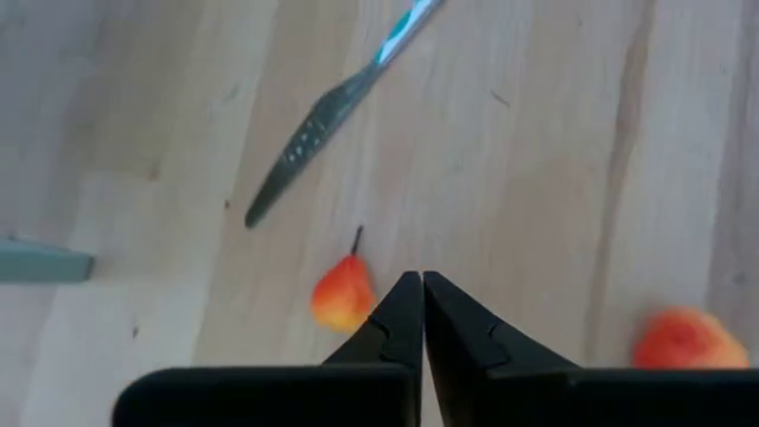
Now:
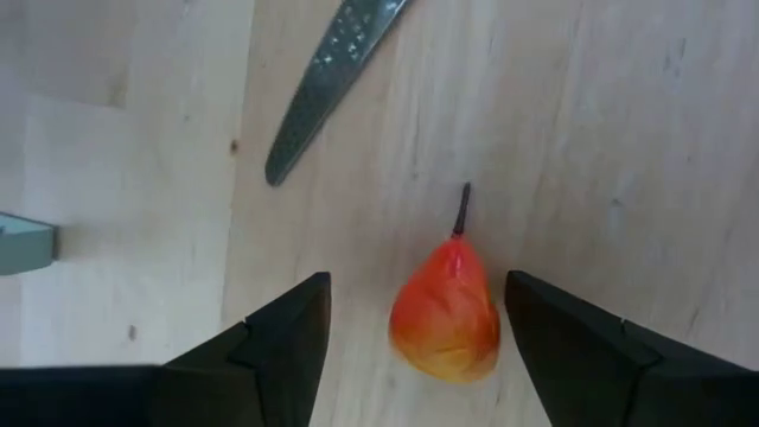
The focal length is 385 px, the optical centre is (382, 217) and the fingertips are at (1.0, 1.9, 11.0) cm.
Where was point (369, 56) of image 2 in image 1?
[311, 157]
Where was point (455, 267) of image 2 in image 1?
[349, 269]
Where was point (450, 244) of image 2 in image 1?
[348, 257]
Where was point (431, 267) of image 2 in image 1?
[336, 270]
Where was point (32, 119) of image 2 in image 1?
[89, 186]
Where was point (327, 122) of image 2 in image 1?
[285, 192]
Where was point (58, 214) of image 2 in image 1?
[96, 247]
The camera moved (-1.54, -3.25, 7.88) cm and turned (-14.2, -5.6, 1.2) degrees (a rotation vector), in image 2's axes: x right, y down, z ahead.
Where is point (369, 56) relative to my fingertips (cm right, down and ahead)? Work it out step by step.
Match in image 1: (311, 157)
Lens distortion: small
Corrected for the turn = (311, 157) rotated by (14.2, 5.6, -1.2) degrees = (343, 56)
Disparity in x = 343 - 369 = -26 px
Pixels from centre = 343 - 382 = -39 px
Depth = (focal length * move right - pixels from centre * move ahead) / disparity = (385 * (-1.54) - (-39) * 7.88) / (-26) = (-592.9 - (-307.32)) / (-26) = -285.58 / (-26) = 11.0 cm
Right of the camera = (x - centre x) * depth / focal length = (369 - 382) * 11.0 / 385 = -0.4 cm
Down from the camera = (y - centre y) * depth / focal length = (56 - 217) * 11.0 / 385 = -4.6 cm
Offset = (right, down, depth) - fingertips = (-0.4, -4.6, 11.0) - (1.0, 1.9, 11.0) = (-1.4, -6.5, 0.0) cm
Between the fingers? no
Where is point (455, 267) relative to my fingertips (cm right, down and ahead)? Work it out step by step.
Match in image 1: (349, 269)
Lens distortion: small
Corrected for the turn = (349, 269) rotated by (14.2, 5.6, -1.2) degrees = (387, 173)
Disparity in y = 173 - 267 = -94 px
Pixels from centre = 173 - 217 = -44 px
Depth = (focal length * move down - pixels from centre * move ahead) / disparity = (385 * (-3.25) - (-44) * 7.88) / (-94) = (-1251.25 - (-346.72)) / (-94) = -904.53 / (-94) = 9.6 cm
Right of the camera = (x - centre x) * depth / focal length = (455 - 382) * 9.6 / 385 = 1.8 cm
Down from the camera = (y - centre y) * depth / focal length = (267 - 217) * 9.6 / 385 = 1.2 cm
Offset = (right, down, depth) - fingertips = (1.8, 1.2, 9.6) - (1.0, 1.9, 11.0) = (0.8, -0.7, -1.4) cm
Between the fingers? maybe
